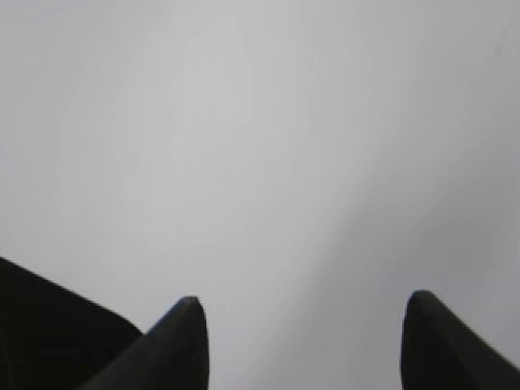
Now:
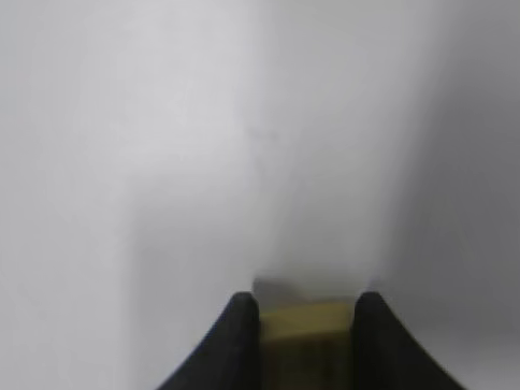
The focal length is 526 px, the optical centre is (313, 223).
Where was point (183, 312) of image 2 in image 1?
[502, 6]
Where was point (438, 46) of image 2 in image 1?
out of view
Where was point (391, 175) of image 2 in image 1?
out of view
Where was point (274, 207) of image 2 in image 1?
out of view
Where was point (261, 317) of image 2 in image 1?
on the gripper
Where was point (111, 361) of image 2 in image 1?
[454, 22]
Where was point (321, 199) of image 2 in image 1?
out of view
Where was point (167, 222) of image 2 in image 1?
out of view
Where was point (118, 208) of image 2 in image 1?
out of view
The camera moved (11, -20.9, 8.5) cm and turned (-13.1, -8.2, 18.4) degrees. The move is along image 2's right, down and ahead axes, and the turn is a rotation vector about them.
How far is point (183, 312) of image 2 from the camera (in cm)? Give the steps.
Same point in image 1: (502, 6)
Lens distortion: small
Corrected for the turn = (502, 6) rotated by (13.1, 8.2, -18.4) degrees = (509, -247)
Disparity in y = -247 - 312 = -559 px
Pixels from centre = -247 - 223 = -470 px
Depth = (focal length · move down - pixels from centre · move ahead) / disparity = (526 · (-20.9) - (-470) · 8.5) / (-559) = (-10993.4 - (-3995)) / (-559) = -6998.4 / (-559) = 12.5 cm
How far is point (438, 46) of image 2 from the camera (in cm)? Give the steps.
Same point in image 1: out of view, so can't triangulate
Depth by eye ≈ 10.1 cm
